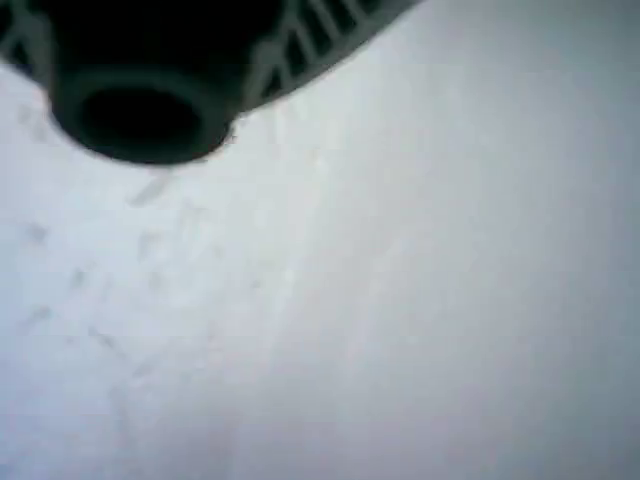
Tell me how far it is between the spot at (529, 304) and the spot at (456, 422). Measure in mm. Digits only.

76

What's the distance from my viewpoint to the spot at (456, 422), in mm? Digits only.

246

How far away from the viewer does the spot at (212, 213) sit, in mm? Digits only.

208

